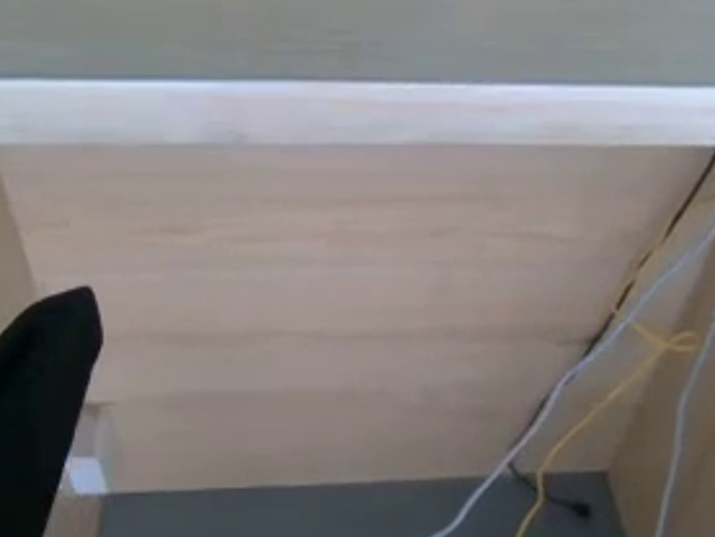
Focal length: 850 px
Camera-to-point at (161,89) range, in inches? Just the number. 7.6
Is the distance from the camera to the point at (303,458) smaller than the distance from the camera to the point at (91,94)? (Y/N) N
What is the direct line distance between the point at (566,450) and the point at (672,388), in inches? Just the number. 8.0
Please give distance of the point at (641,525) from the point at (161,89). Measure in inches. Just the number. 43.0
In this picture, how far from the camera is the point at (548,468), in inches? Just the number. 47.9
Estimate the distance between the camera and the point at (672,388). Measure in inches. Just the number. 41.1
